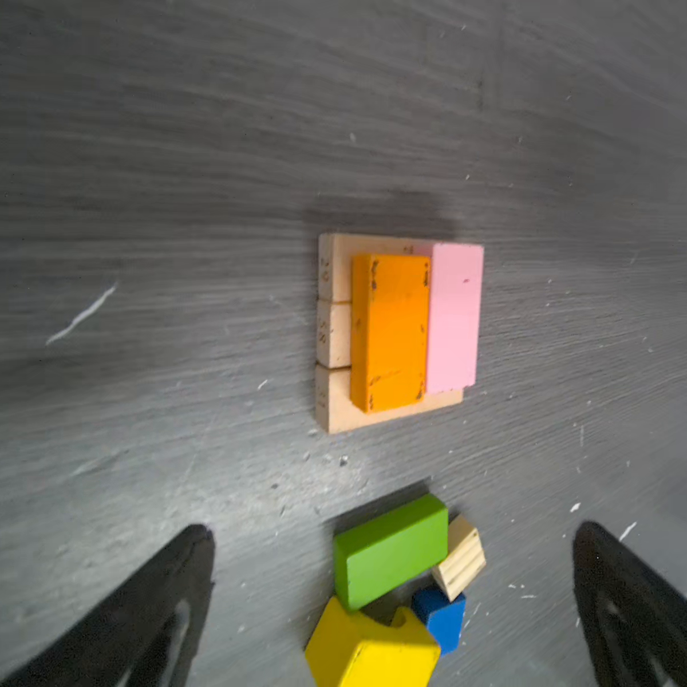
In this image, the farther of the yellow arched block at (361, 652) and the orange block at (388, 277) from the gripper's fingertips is the yellow arched block.
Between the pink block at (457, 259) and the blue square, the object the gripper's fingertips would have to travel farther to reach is the blue square.
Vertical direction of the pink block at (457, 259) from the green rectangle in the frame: up
